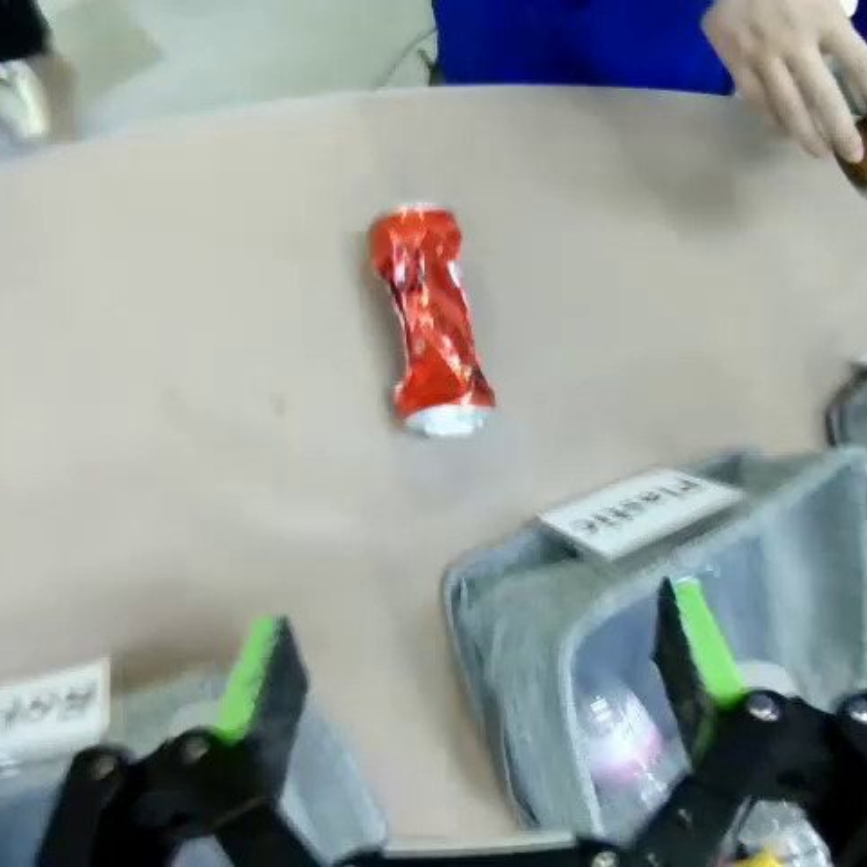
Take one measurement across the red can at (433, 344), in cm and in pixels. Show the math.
Physical span ≈ 13.1 cm
Edges: (408, 206), (450, 435)
Apparent span = √((450 − 408)² + (435 − 206)²) = 233 px
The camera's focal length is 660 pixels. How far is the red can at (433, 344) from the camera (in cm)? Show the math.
Depth = focal length × physical span / apparent span = 660 × 13.1 / 233 = 37.1 cm
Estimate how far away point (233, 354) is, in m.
0.353
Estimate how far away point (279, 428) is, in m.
0.359
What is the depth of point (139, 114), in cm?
125.8
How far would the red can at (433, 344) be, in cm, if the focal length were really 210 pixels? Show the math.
Depth = focal length × physical span / apparent span = 210 × 13.1 / 233 = 11.8 cm
